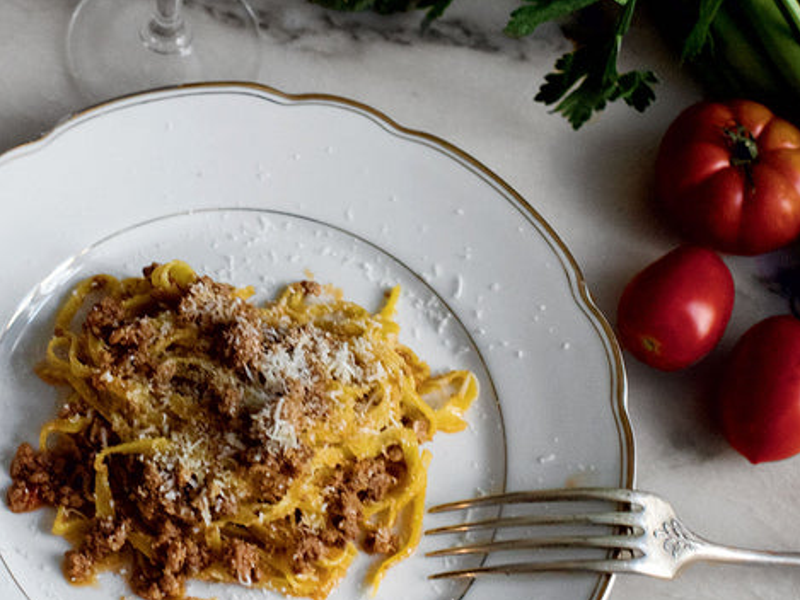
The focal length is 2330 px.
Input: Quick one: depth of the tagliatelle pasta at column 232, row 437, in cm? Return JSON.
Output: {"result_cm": 74.5}
